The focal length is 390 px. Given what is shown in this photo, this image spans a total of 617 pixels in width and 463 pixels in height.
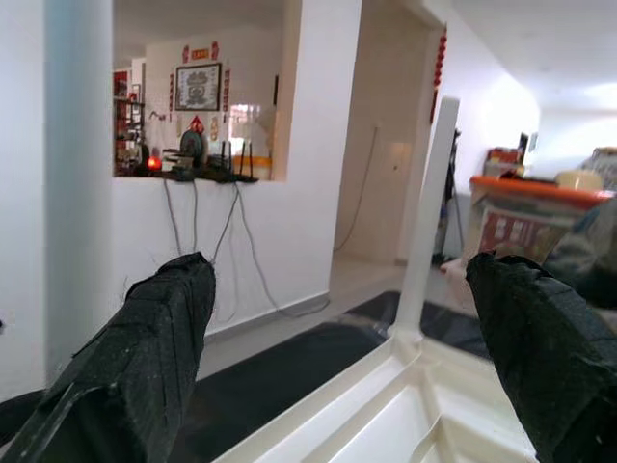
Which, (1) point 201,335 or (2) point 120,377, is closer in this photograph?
(2) point 120,377

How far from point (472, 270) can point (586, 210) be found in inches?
43.65

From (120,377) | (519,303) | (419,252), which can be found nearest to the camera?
(120,377)

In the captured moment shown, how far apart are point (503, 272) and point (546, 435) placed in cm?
3.3

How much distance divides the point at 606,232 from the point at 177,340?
1.186m

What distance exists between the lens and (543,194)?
103.9 cm

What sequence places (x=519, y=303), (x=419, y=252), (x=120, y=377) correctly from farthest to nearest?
1. (x=419, y=252)
2. (x=519, y=303)
3. (x=120, y=377)

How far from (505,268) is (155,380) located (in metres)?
0.077

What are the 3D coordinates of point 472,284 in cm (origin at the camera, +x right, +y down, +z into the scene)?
(4.3, 1.5, 10.2)

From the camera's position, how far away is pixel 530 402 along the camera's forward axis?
0.245ft

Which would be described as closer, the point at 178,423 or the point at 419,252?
the point at 178,423

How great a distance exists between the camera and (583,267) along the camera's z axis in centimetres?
98.8

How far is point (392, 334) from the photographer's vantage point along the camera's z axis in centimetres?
59.4

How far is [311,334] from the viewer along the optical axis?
0.650m

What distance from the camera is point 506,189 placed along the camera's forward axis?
3.593ft

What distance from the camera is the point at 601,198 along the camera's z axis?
3.180 feet

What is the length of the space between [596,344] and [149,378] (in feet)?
0.240

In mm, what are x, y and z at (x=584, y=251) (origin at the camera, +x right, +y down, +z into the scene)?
(706, 60, 988)

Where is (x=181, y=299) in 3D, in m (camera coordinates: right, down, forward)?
(-0.025, 0.015, 0.079)

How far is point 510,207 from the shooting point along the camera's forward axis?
3.574ft

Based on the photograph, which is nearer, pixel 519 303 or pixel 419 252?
pixel 519 303

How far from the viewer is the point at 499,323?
0.086m
